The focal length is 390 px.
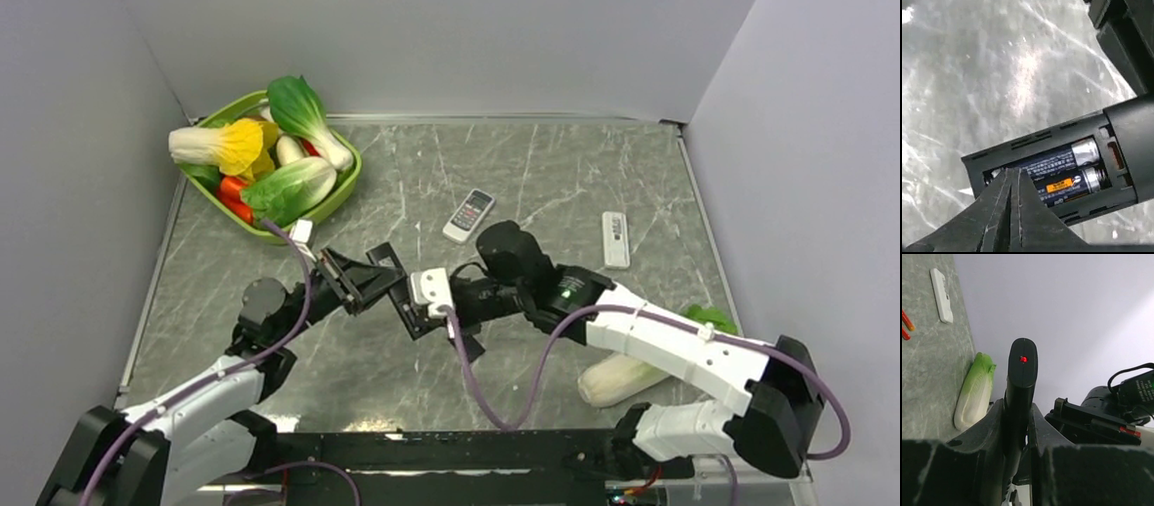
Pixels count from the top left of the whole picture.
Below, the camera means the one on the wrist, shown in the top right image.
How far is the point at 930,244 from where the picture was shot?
0.08 metres

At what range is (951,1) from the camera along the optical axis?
0.37m

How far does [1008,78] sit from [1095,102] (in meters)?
0.09

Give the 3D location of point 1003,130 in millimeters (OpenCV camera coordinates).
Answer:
(-23, 4, 357)

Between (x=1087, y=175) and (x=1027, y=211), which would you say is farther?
(x=1087, y=175)

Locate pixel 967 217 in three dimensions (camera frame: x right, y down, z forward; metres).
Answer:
(-0.015, 0.023, 0.095)

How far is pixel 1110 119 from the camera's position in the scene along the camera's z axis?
14.9 cm

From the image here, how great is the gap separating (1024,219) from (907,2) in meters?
0.32

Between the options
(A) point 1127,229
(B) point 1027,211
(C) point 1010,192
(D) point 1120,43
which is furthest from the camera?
(A) point 1127,229

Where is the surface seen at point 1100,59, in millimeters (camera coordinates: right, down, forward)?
(76, -69, 402)

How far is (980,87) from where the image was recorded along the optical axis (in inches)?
14.21

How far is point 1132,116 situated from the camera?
5.81 inches

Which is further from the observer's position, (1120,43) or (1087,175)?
(1120,43)

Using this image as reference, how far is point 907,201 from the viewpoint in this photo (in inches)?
12.65

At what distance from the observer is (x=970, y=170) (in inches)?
6.01

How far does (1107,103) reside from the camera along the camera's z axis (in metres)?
0.39

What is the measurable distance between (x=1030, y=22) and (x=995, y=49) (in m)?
0.05

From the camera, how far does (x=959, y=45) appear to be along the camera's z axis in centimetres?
36.5

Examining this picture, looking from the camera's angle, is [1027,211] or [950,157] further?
[950,157]

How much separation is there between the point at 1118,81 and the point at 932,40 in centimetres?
19.0

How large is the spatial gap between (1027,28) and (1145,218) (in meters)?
0.22

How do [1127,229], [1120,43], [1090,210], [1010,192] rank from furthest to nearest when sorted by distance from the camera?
1. [1127,229]
2. [1120,43]
3. [1090,210]
4. [1010,192]

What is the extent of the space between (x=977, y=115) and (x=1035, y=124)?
0.181ft
